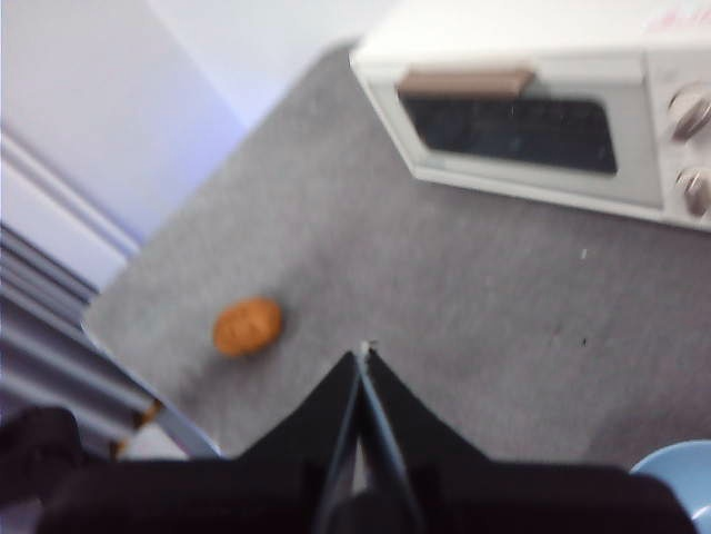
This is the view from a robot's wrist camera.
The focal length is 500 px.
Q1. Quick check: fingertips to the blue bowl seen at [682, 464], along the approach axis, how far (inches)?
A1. 5.3 in.

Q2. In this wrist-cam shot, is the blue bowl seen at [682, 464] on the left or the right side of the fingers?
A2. Right.

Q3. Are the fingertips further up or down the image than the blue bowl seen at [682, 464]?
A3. Up.

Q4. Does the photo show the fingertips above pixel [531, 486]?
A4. Yes.

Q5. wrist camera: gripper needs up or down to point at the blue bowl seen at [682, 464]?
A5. Down.

